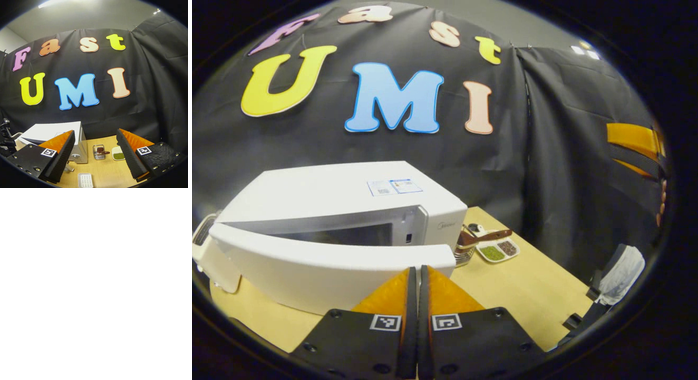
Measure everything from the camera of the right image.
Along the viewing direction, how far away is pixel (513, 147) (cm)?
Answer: 85.1 cm
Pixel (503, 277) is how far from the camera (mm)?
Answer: 438 mm
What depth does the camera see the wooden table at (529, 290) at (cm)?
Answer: 38.1 cm
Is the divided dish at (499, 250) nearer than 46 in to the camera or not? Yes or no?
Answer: yes
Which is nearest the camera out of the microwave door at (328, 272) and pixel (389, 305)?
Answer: pixel (389, 305)
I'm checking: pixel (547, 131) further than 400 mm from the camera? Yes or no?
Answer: yes
